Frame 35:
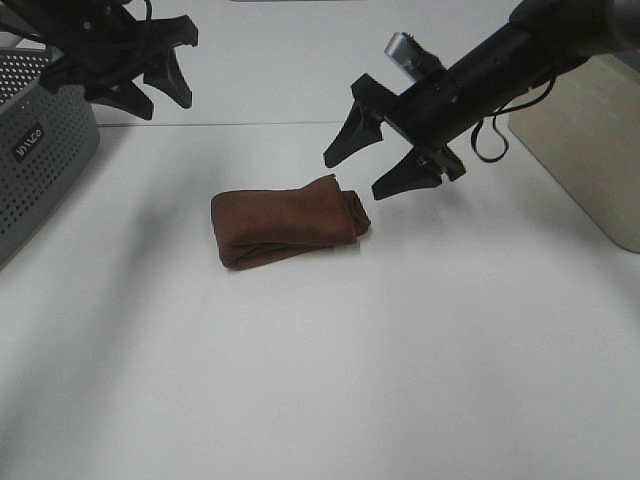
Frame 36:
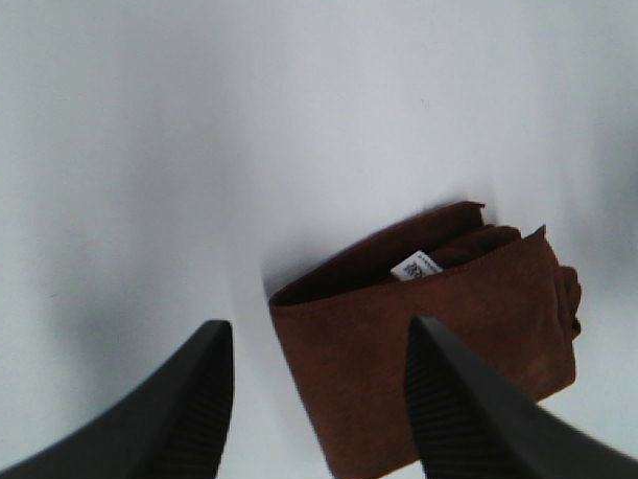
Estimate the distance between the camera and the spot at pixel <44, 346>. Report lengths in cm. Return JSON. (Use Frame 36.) {"answer_cm": 25.1}
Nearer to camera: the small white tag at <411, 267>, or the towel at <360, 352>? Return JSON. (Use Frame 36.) {"answer": "towel"}
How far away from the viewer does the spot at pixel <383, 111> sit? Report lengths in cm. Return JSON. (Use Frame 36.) {"answer_cm": 31.8}
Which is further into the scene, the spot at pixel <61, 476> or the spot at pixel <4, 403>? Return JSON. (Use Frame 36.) {"answer": "spot at pixel <4, 403>"}
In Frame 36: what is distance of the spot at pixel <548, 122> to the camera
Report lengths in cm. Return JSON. {"answer_cm": 36.4}
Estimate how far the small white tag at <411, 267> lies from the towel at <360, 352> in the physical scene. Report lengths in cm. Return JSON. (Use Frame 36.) {"answer_cm": 7.5}
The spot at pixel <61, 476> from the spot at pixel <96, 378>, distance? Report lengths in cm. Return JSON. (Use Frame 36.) {"answer_cm": 21.4}
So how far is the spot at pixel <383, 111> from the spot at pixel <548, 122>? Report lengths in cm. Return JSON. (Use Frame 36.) {"answer_cm": 13.0}
